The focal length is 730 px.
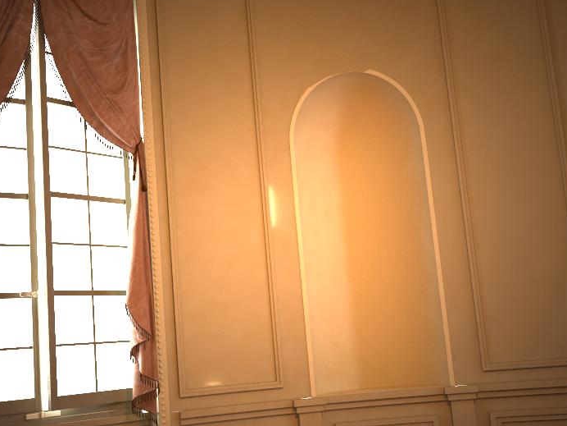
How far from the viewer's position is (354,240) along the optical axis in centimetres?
550

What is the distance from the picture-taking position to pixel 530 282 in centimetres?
483

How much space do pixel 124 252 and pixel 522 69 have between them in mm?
2993

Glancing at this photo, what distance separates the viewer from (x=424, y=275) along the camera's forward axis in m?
5.21

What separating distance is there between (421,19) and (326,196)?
1448 mm

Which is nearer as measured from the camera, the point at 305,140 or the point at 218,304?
the point at 218,304

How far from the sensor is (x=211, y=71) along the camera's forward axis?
512 centimetres

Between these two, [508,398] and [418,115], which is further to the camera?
[418,115]

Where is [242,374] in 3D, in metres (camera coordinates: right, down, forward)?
(-0.27, 1.07, 4.76)

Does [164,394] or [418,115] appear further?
[418,115]

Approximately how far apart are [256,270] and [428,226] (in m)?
1.25

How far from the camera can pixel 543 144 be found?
16.2 ft

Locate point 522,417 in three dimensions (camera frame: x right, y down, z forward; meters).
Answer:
(1.55, 1.32, 4.70)

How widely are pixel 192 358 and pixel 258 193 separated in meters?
1.21

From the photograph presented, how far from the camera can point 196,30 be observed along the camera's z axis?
5152 mm

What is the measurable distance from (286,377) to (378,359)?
2.81 feet

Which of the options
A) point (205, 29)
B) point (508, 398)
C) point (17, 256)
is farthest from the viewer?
point (205, 29)

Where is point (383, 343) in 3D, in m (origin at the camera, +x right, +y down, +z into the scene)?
(0.73, 0.96, 5.35)

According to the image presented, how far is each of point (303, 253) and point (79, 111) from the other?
1.78 m

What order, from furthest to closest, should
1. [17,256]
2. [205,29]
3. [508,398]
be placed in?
[205,29] > [508,398] > [17,256]

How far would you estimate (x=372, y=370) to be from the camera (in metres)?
5.33

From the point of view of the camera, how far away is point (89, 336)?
456 cm

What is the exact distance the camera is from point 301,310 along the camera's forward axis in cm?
493
